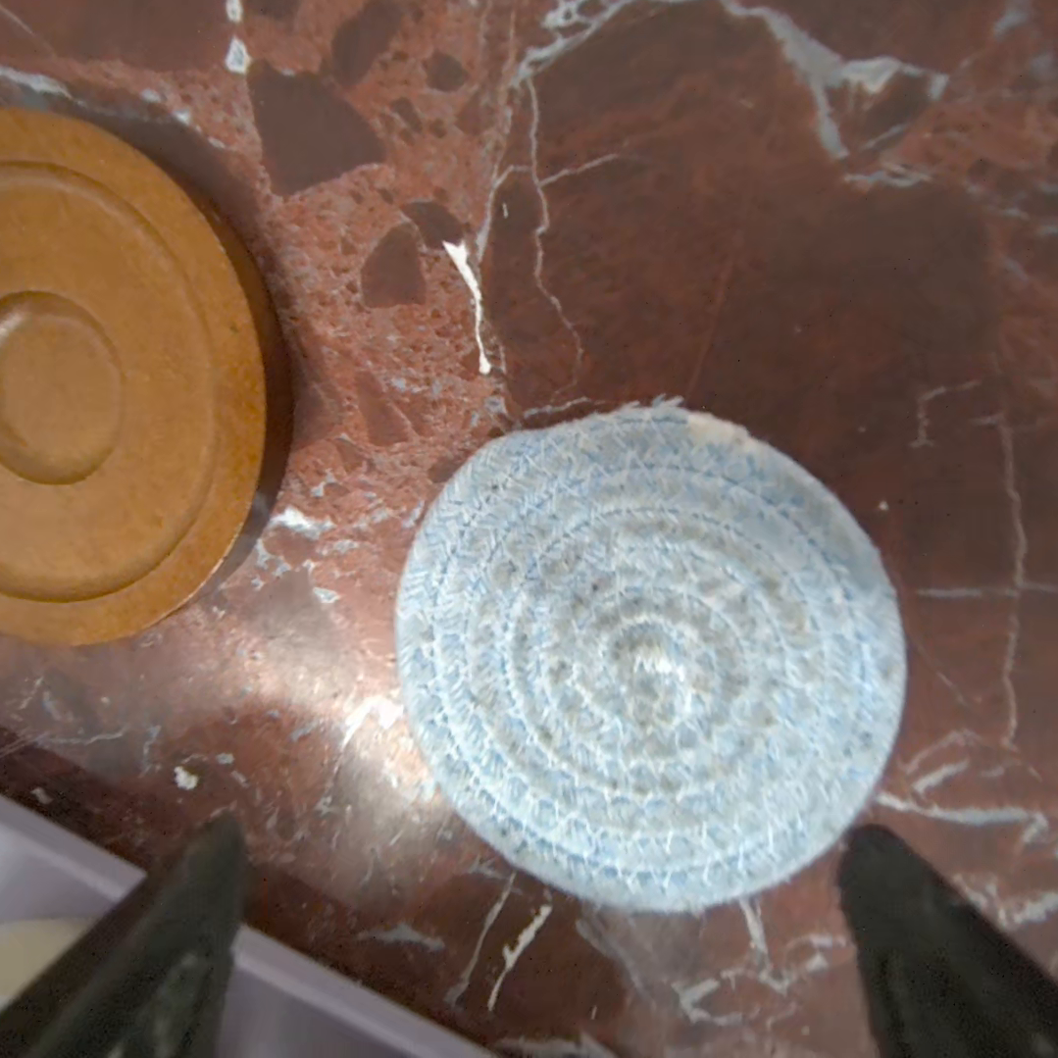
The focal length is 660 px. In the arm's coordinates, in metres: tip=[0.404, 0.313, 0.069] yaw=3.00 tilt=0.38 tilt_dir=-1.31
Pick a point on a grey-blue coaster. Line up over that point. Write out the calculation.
Grey-blue coaster: pixel (652, 662)
Spot straight below the gripper: (562, 689)
Gap right in the image ≈ 0.019 m
Gap up in the image ≈ 0.007 m
Image right, in the arm's axes = (cos(yaw), sin(yaw)) = (cos(3.00), sin(3.00)) = (-0.990, 0.141)
Image up, in the arm's axes = (-sin(yaw), cos(yaw)) = (-0.141, -0.990)
Move = gap right * image right + gap up * image up = 0.019 * (-0.990, 0.141) + 0.007 * (-0.141, -0.990) = (-0.020, -0.004) m
Target = tip + move = (0.404, 0.313) + (-0.020, -0.004) = (0.384, 0.309) m
Distance to move = sqrt((-0.020)^2 + (-0.004)^2) = 0.02040 m
Already lined up (within 0.02 m)? 0.02040 >= 0.02, so no
